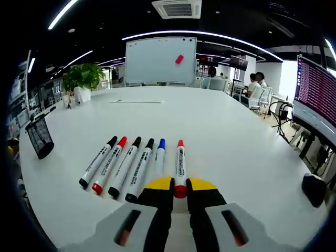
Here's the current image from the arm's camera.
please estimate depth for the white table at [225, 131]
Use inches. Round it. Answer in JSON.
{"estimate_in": 11}
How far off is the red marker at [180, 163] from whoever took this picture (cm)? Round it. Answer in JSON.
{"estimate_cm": 14}
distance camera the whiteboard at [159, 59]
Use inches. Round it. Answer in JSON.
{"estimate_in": 44}
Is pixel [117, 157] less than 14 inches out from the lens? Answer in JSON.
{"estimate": true}
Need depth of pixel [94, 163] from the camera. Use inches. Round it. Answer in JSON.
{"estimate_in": 5}
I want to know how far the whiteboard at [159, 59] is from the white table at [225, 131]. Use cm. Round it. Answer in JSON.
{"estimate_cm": 122}
